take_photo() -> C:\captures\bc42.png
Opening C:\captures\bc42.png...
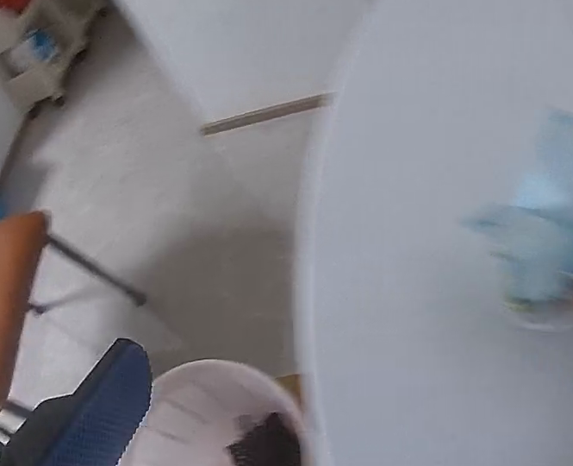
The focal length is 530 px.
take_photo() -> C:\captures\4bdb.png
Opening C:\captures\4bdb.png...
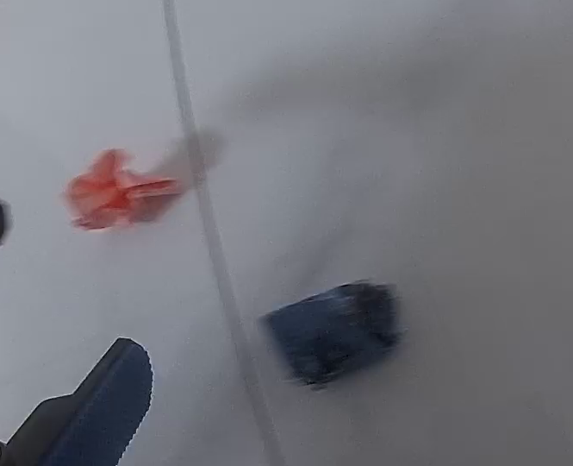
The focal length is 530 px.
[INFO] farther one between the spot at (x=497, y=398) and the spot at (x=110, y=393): The spot at (x=497, y=398)
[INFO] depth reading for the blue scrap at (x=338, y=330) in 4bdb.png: 19 centimeters
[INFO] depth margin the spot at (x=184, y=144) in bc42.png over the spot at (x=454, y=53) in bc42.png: 125 centimeters
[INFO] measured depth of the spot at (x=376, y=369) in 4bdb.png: 20 centimeters
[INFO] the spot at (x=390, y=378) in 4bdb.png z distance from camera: 19 centimeters
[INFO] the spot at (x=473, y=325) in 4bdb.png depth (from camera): 19 centimeters
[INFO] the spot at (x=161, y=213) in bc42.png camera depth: 155 centimeters
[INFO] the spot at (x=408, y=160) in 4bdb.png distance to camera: 23 centimeters
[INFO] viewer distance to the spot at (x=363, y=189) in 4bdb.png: 23 centimeters
